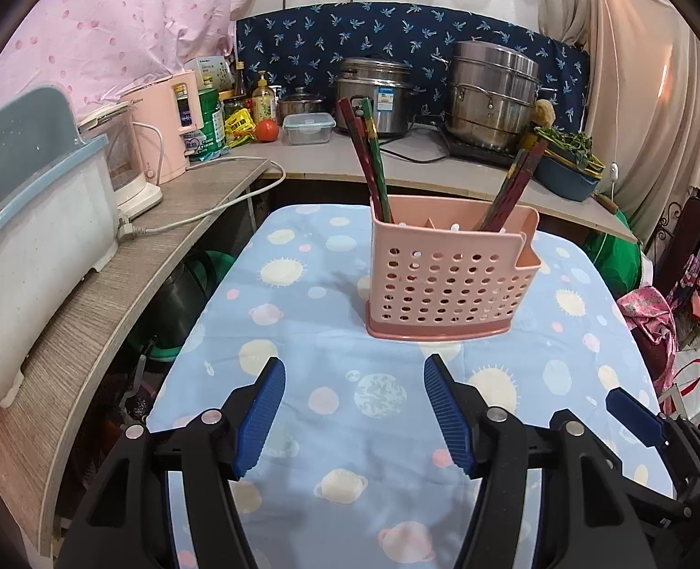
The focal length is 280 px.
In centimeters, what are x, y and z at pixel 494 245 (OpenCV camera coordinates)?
(12.7, -3.4, 22.6)

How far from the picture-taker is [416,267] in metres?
0.253

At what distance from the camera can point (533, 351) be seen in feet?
0.957

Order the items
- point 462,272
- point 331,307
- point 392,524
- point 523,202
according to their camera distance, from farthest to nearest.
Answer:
1. point 523,202
2. point 331,307
3. point 462,272
4. point 392,524

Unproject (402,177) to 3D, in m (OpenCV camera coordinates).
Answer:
(0.113, -0.230, 0.574)

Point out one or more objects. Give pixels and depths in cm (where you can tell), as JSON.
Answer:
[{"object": "pink utensil holder", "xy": [449, 281], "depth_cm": 26.0}, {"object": "wooden counter", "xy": [136, 281], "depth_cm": 28.5}, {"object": "blue planet tablecloth", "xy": [306, 272], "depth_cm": 40.1}, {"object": "pink kettle", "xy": [168, 125], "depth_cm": 45.5}, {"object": "white tub", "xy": [44, 226]}]

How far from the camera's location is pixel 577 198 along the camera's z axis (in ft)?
1.960

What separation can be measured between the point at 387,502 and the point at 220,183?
55.9 centimetres

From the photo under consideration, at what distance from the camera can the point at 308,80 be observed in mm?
930

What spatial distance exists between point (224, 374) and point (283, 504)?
0.153 meters

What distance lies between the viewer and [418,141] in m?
0.815

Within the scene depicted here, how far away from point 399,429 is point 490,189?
0.562 meters

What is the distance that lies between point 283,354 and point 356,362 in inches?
3.20

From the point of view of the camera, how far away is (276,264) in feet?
1.361

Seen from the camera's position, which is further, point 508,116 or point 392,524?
point 508,116

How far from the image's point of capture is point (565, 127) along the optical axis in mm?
726

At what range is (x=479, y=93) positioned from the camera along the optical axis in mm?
569

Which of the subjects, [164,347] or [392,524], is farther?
[164,347]
